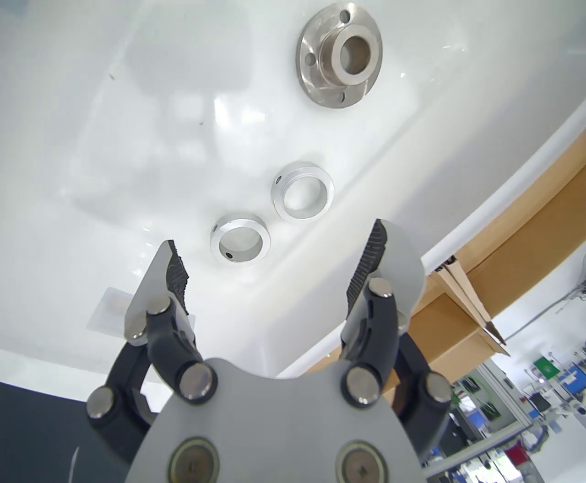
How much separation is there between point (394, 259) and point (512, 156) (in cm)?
16.5

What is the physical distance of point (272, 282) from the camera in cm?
23.4

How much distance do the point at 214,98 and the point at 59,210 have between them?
13.3 cm

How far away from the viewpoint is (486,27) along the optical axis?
0.460 feet

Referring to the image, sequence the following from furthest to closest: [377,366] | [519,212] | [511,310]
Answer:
1. [511,310]
2. [519,212]
3. [377,366]

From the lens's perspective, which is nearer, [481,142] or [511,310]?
[481,142]

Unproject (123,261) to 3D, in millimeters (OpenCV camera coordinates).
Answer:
(-135, 25, 181)

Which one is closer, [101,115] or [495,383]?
[101,115]

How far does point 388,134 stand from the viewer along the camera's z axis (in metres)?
0.172

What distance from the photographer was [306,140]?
0.524 feet

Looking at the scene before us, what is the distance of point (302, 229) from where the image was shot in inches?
8.04

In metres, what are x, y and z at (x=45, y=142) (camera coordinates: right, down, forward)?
(-0.145, -0.055, 0.123)

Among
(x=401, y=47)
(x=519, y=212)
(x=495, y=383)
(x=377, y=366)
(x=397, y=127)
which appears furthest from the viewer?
(x=495, y=383)

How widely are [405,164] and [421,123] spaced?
0.034 meters

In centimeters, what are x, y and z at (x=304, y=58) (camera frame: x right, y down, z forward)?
(1.1, -10.2, 12.4)

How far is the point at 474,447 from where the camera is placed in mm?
1677

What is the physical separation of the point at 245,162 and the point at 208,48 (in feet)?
0.223

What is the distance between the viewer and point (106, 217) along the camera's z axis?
0.158 m

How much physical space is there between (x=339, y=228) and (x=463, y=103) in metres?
0.149

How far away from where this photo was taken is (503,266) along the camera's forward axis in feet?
0.944

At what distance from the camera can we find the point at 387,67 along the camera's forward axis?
0.473 feet

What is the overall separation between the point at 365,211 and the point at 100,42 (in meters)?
0.217

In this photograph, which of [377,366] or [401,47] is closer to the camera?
[377,366]
